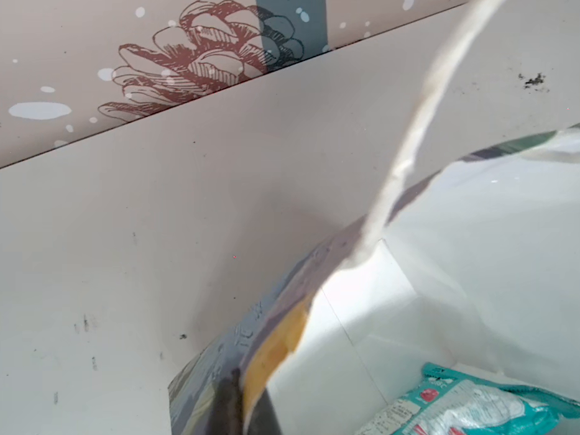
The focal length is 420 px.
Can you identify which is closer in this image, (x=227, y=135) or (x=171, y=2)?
(x=171, y=2)

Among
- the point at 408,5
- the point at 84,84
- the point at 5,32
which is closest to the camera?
the point at 5,32

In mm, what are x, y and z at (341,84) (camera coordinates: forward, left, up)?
(512, -61, 155)

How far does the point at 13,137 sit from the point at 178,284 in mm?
277

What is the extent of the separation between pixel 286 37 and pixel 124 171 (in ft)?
0.833

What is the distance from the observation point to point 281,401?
0.272 m

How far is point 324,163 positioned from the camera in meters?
0.465

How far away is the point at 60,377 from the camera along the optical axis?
381 millimetres

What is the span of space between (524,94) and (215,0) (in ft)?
1.183

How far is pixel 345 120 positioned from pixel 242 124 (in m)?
0.120

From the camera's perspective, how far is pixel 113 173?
1.539 feet

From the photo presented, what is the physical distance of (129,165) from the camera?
47.3cm

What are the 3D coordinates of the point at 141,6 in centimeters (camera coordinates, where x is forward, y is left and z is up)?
(40.5, 15.7, 20.9)

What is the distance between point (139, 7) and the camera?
405mm

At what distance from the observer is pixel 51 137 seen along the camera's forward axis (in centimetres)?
48.9

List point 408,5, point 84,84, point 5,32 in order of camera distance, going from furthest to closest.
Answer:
point 408,5 > point 84,84 > point 5,32

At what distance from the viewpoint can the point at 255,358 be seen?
0.308ft

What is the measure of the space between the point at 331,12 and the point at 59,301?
1.441ft

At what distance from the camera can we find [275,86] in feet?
1.690

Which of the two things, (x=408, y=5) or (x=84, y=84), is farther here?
(x=408, y=5)

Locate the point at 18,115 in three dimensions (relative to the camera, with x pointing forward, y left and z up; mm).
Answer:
(447, 319, 112)

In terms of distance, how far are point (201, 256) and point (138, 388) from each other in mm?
122

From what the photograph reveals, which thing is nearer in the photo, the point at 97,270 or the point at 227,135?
the point at 97,270
